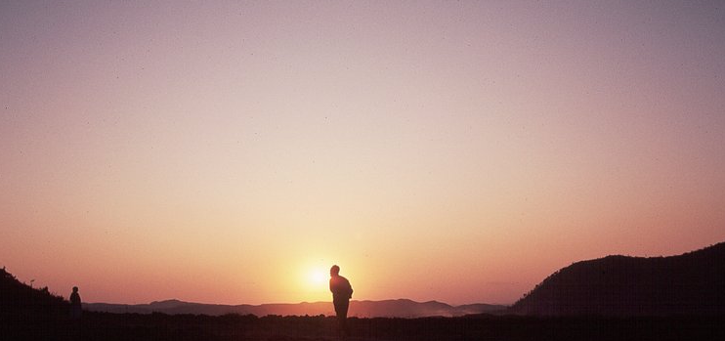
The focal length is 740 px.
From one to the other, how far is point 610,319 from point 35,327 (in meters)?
24.7

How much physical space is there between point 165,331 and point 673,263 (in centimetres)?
6215

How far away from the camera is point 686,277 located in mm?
68874

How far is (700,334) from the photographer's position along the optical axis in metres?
26.6

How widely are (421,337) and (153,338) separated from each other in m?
9.10

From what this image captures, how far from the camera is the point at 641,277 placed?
240ft

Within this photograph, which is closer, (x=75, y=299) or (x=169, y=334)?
(x=169, y=334)

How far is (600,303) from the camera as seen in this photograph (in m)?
72.6

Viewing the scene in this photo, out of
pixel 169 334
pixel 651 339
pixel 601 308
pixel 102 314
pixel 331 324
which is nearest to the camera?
pixel 169 334

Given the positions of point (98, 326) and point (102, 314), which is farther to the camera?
point (102, 314)

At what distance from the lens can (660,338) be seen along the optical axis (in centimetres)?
2533

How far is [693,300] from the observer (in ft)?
212

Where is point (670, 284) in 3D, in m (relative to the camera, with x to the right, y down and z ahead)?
(28.54, 10.59, 69.04)

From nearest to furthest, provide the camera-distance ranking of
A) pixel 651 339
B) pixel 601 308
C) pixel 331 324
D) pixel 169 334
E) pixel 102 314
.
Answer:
pixel 169 334 < pixel 651 339 < pixel 331 324 < pixel 102 314 < pixel 601 308

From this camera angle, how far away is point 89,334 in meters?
20.6

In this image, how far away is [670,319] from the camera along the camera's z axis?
34.4m

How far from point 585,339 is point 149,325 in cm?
1528

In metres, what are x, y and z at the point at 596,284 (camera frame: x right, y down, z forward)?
(24.04, 11.75, 76.55)

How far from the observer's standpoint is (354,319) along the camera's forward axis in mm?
32046

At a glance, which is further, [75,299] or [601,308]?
[601,308]

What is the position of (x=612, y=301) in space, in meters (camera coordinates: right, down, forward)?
(24.03, 12.61, 71.73)

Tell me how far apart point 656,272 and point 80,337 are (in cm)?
6441

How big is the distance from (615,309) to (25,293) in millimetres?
51798
